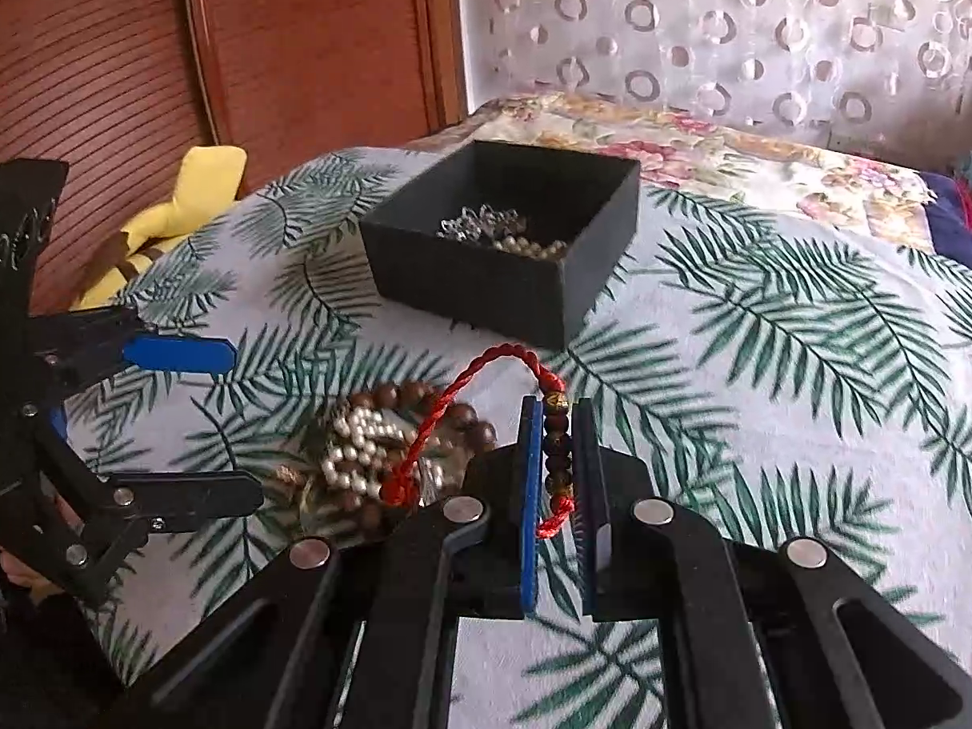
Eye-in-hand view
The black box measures 15 cm across.
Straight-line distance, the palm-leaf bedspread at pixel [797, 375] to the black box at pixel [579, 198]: 18 cm.
